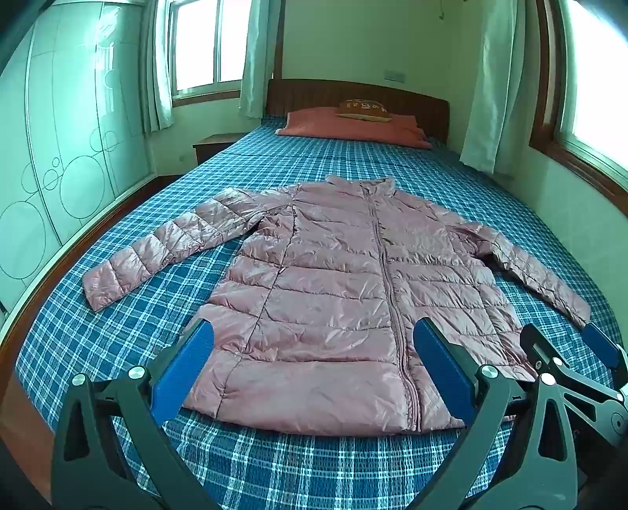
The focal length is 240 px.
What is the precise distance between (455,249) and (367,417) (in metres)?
0.396

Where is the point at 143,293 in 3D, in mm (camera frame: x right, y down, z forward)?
(-289, 62, 332)

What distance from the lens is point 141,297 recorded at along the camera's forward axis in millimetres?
323

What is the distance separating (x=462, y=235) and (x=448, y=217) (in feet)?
0.278

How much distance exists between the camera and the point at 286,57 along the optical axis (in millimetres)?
1422

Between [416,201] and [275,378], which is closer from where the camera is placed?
[275,378]

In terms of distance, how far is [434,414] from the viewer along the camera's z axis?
0.192 m

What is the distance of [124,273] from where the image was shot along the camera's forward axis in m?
0.336

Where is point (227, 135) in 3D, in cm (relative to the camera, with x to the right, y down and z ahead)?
(-73.2, -102.6, 176.0)

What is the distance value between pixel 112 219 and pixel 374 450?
239.4cm

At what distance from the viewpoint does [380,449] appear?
0.182 metres

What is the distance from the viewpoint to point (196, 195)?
62.8cm

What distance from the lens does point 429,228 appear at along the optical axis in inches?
20.00

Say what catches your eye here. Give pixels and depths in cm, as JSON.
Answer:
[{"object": "bed", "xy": [117, 314], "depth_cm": 29.1}, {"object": "pillow", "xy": [353, 125], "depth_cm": 133.3}, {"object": "pink quilted jacket", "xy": [334, 283], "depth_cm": 36.2}]

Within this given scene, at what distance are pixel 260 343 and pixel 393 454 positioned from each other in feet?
0.666

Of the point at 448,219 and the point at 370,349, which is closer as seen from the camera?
the point at 370,349

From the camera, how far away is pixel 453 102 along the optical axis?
1.346 metres

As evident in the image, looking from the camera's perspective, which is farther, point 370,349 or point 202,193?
point 202,193
